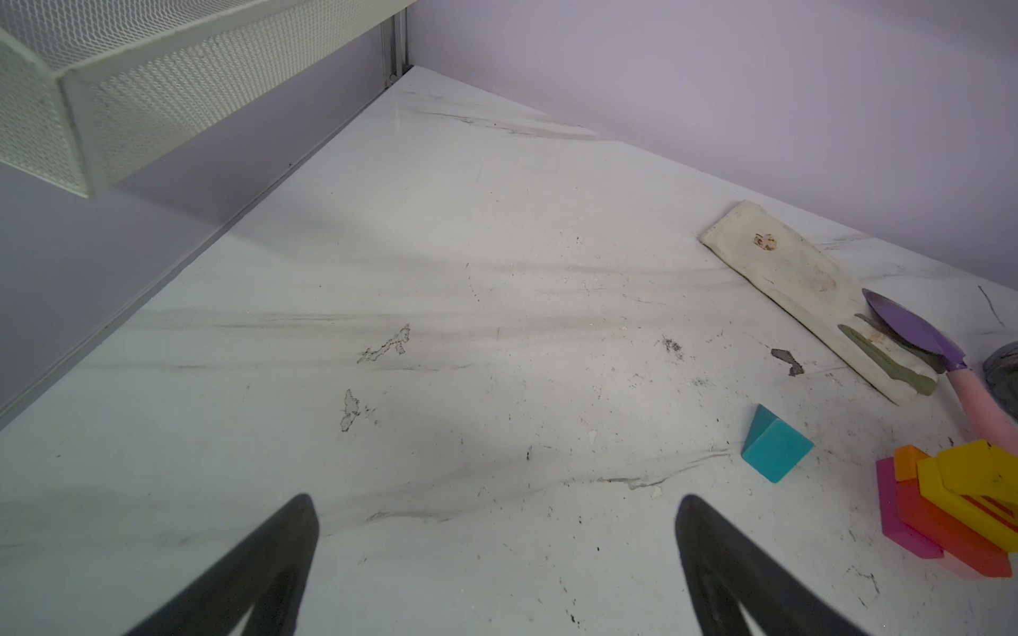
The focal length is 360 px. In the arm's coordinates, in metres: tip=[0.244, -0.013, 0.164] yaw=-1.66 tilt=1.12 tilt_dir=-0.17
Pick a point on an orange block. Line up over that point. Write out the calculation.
Orange block: at (906, 456)
Spot straight below the gripper: (453, 568)
Gap right in the picture ≈ 0.349 m
Gap up in the picture ≈ 0.069 m
Picture right, in the arm's axes = (cos(yaw), sin(yaw)) = (cos(-1.66), sin(-1.66)) = (-0.089, -0.996)
Picture up, in the arm's axes = (-sin(yaw), cos(yaw)) = (0.996, -0.089)
Move = gap right · picture right + gap up · picture up = 0.349 · (-0.089, -0.996) + 0.069 · (0.996, -0.089) = (0.038, -0.354) m
Goal = tip + move = (0.244, -0.013) + (0.038, -0.354) = (0.282, -0.367) m
Length of the move = √(0.038² + (-0.354)²) = 0.356 m
Lined up before the move (within 0.02 m)? 0.356 ≥ 0.02, so no
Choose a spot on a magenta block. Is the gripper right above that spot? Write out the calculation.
Magenta block: at (899, 531)
Spot straight below the gripper: (453, 568)
Gap right in the picture ≈ 0.324 m
Gap up in the picture ≈ 0.022 m
Picture right, in the arm's axes = (cos(yaw), sin(yaw)) = (cos(-1.66), sin(-1.66)) = (-0.089, -0.996)
Picture up, in the arm's axes = (-sin(yaw), cos(yaw)) = (0.996, -0.089)
Move = gap right · picture right + gap up · picture up = 0.324 · (-0.089, -0.996) + 0.022 · (0.996, -0.089) = (-0.007, -0.325) m
Goal = tip + move = (0.244, -0.013) + (-0.007, -0.325) = (0.237, -0.338) m
Length of the move = √((-0.007)² + (-0.325)²) = 0.325 m
Lined up (within 0.02 m)? 0.325 ≥ 0.02, so no
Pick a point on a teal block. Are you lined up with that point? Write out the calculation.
Teal block: at (775, 447)
Spot straight below the gripper: (453, 568)
Gap right in the picture ≈ 0.241 m
Gap up in the picture ≈ 0.073 m
Picture right, in the arm's axes = (cos(yaw), sin(yaw)) = (cos(-1.66), sin(-1.66)) = (-0.089, -0.996)
Picture up, in the arm's axes = (-sin(yaw), cos(yaw)) = (0.996, -0.089)
Move = gap right · picture right + gap up · picture up = 0.241 · (-0.089, -0.996) + 0.073 · (0.996, -0.089) = (0.051, -0.247) m
Goal = tip + move = (0.244, -0.013) + (0.051, -0.247) = (0.295, -0.260) m
Length of the move = √(0.051² + (-0.247)²) = 0.252 m
Lined up (within 0.02 m)? 0.252 ≥ 0.02, so no
